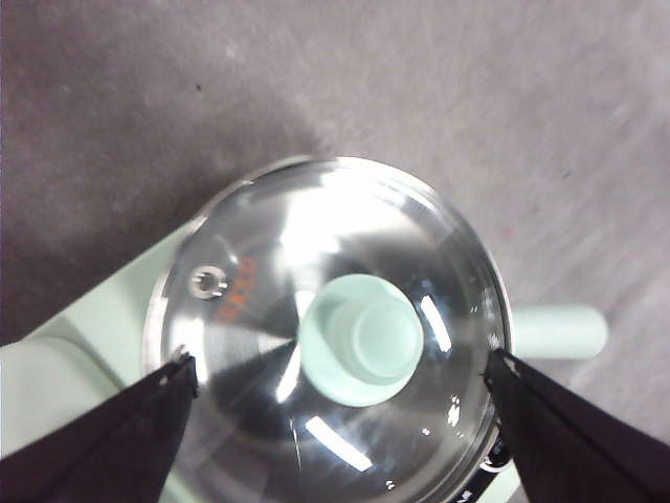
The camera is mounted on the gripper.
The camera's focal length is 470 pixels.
From the viewpoint of this photo, the mint-green knob located at (361, 339) is 15.5 centimetres away.
